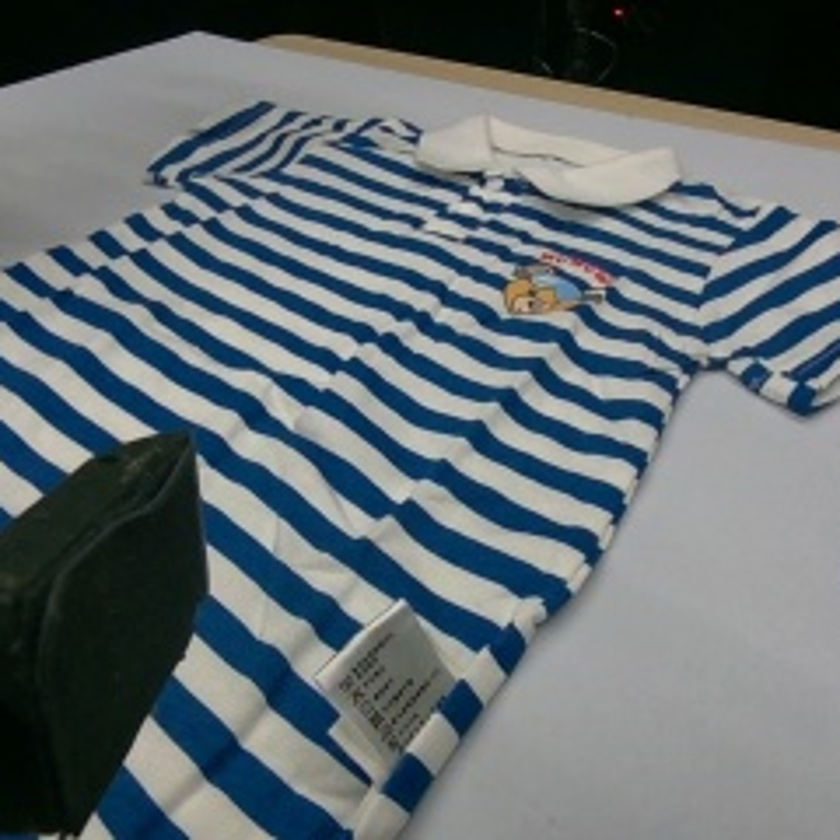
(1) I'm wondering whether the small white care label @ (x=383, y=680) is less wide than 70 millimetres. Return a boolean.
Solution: True
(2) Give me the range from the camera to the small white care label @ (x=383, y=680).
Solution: The camera sees the small white care label @ (x=383, y=680) at a depth of 156 millimetres.
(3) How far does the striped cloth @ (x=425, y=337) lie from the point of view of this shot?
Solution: The camera depth at the striped cloth @ (x=425, y=337) is 277 millimetres.
